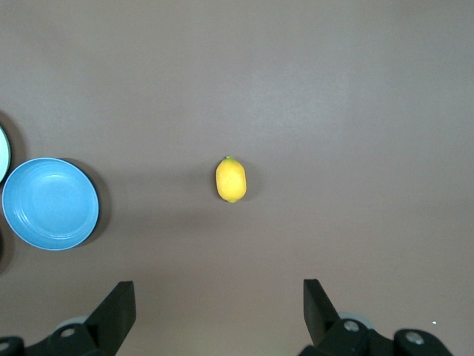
What's the camera depth reading for the blue plate at (x=49, y=200) in cm? Answer: The camera is 60.9 centimetres from the blue plate at (x=49, y=200).
Check the length of the lemon at (x=231, y=181). In cm, please. Answer: 9.1 centimetres.
How wide is the lemon at (x=231, y=181), so I know how far to open the claw in cm? Answer: My estimate is 5.6 centimetres.
